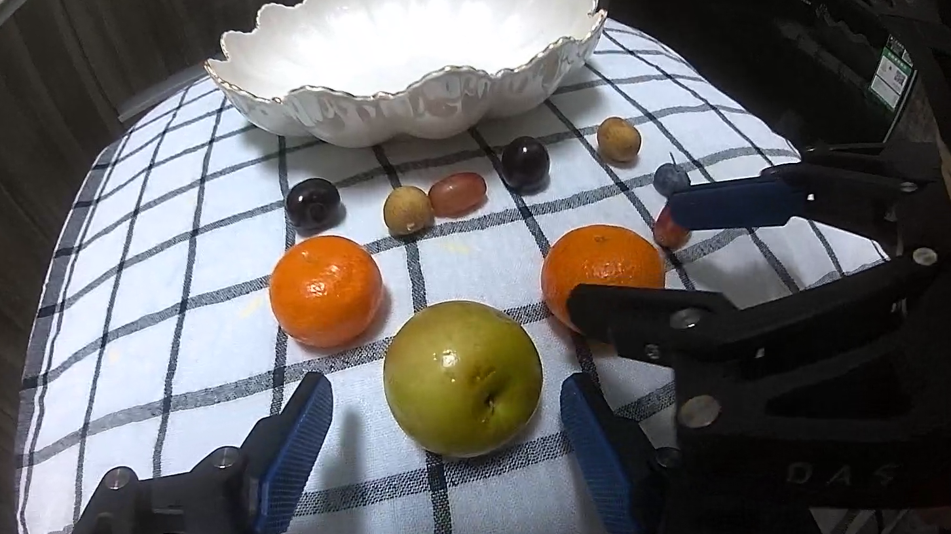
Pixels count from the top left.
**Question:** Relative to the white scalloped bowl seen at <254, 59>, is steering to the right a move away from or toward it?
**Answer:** away from

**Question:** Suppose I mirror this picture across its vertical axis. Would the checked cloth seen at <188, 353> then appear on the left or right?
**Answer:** right

